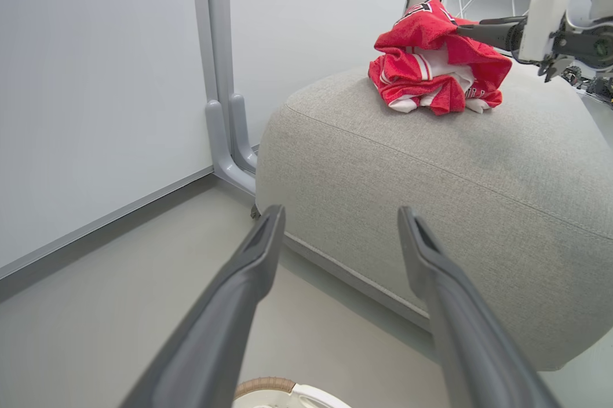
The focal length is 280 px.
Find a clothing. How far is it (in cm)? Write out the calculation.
Position in the image: (431, 64)
Edges: (392, 27), (479, 113)
Apparent span = sqrt((479 - 392)^2 + (113 - 27)^2) = 122 px
Real span ≈ 17.6 cm
Depth = focal length * real span / apparent span = 280 * 17.6 / 122 = 40.4 cm
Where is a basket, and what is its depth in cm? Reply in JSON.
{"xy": [286, 399], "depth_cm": 29.7}
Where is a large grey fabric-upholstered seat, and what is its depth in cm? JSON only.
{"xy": [454, 190], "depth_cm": 33.7}
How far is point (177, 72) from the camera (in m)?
0.524
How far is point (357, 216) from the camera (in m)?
0.397
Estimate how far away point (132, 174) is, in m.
0.532
